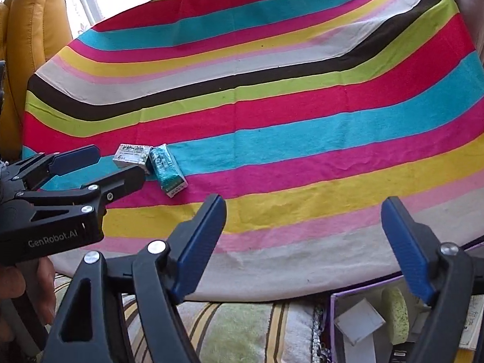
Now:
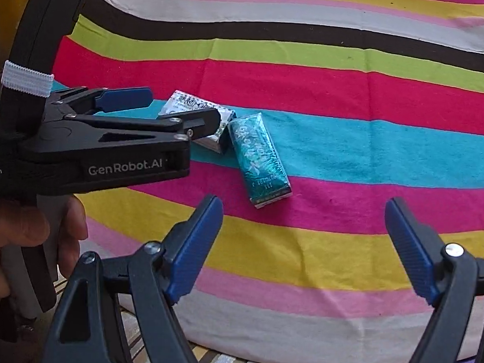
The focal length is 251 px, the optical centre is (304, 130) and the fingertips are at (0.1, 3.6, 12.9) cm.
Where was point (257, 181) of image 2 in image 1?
[165, 182]
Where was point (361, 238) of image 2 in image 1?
[230, 201]
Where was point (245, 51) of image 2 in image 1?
[160, 112]
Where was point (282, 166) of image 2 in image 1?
[180, 171]
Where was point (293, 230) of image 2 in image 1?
[191, 204]
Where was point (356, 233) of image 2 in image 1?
[226, 199]
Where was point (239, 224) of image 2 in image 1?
[162, 208]
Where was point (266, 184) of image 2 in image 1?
[168, 179]
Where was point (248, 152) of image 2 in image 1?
[160, 168]
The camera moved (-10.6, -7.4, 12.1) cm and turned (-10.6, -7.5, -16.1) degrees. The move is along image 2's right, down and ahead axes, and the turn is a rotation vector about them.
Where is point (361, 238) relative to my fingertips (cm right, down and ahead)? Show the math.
In image 1: (230, 201)
Lens distortion: too large to triangulate
Estimated depth ≈ 17.6 cm
Right of the camera ≈ 4.4 cm
Down from the camera ≈ 8.3 cm
From the fingertips = (right, down, depth) - fingertips = (4.4, 8.3, 17.6) - (0.1, 3.6, 12.9) = (4.3, 4.7, 4.7) cm
Between the fingers? no
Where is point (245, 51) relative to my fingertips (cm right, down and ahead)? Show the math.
In image 1: (160, 112)
Lens distortion: too large to triangulate
Estimated depth ≈ 28.8 cm
Right of the camera ≈ -7.2 cm
Down from the camera ≈ -9.6 cm
From the fingertips = (right, down, depth) - fingertips = (-7.2, -9.6, 28.8) - (0.1, 3.6, 12.9) = (-7.3, -13.2, 15.9) cm
Between the fingers? no
